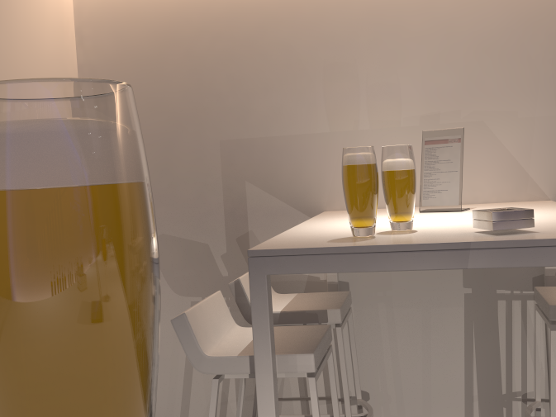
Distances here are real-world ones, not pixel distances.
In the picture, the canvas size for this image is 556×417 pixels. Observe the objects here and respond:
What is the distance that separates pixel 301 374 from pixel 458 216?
84 cm

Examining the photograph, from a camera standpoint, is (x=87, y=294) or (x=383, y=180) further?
(x=383, y=180)

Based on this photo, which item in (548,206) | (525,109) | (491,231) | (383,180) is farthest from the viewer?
(525,109)

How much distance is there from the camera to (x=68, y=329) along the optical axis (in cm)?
33

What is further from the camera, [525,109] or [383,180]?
[525,109]

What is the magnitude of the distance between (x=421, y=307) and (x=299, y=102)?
1.10 metres

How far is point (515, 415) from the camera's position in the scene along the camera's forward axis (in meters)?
3.33

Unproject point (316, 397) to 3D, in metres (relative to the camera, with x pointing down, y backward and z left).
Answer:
(0.56, -2.20, -0.11)

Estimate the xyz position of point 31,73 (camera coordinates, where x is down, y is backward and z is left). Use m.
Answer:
(-0.60, -3.21, 1.10)

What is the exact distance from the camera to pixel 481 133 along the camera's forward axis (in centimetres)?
328

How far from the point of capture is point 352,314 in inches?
127

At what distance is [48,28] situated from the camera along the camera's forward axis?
3.37 m

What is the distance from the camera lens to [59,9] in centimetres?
348

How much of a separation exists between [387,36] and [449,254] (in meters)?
1.72

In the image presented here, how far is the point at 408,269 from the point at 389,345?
1611 mm

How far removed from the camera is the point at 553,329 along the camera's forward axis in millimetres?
2694

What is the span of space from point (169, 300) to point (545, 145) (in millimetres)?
1894

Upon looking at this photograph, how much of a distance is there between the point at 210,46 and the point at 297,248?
1.82 metres

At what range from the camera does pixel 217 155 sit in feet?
11.6

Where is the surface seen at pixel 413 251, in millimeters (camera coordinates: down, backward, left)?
(109, -1889, -346)

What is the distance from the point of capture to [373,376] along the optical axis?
3444mm

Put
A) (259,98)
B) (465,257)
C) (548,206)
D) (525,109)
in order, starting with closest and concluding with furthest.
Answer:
1. (465,257)
2. (548,206)
3. (525,109)
4. (259,98)

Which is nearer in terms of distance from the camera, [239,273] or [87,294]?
[87,294]
